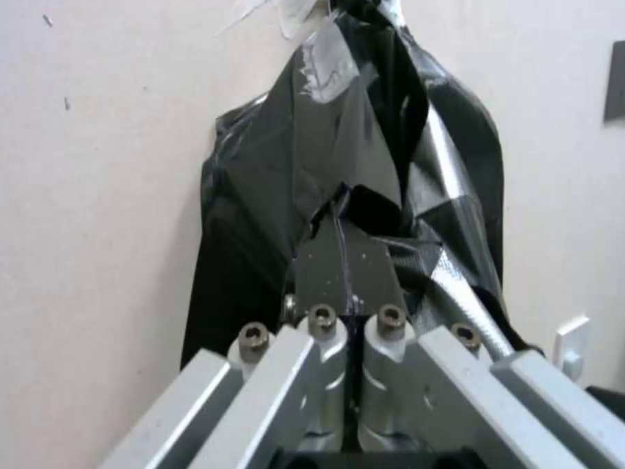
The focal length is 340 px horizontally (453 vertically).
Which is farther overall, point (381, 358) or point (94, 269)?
point (94, 269)

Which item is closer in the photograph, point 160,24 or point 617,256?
point 160,24

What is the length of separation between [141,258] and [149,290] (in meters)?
0.021

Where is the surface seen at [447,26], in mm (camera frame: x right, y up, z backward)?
(131, 152, -328)

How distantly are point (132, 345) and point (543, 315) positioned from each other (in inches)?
22.32

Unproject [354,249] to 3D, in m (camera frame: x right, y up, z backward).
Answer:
(0.017, -0.004, -0.138)

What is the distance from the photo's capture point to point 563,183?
47.7cm

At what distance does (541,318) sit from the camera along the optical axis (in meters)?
0.523

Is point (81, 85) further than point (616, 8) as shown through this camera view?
No

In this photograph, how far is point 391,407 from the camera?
0.105m

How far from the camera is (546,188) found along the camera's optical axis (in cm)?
46.0

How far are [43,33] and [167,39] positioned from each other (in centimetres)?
7.8

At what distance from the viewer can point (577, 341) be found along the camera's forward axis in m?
0.590

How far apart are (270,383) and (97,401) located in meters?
0.279

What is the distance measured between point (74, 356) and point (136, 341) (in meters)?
0.046

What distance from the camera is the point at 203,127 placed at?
27.9 cm

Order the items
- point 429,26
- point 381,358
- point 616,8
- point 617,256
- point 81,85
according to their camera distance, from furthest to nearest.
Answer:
1. point 617,256
2. point 616,8
3. point 429,26
4. point 81,85
5. point 381,358

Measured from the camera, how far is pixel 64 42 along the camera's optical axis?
228mm

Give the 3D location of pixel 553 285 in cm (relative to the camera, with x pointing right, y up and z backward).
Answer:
(37.0, -5.9, -51.9)

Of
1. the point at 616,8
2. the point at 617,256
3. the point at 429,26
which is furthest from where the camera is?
the point at 617,256

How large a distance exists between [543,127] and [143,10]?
0.458 m

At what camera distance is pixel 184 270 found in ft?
0.963

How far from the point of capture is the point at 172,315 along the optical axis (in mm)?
296
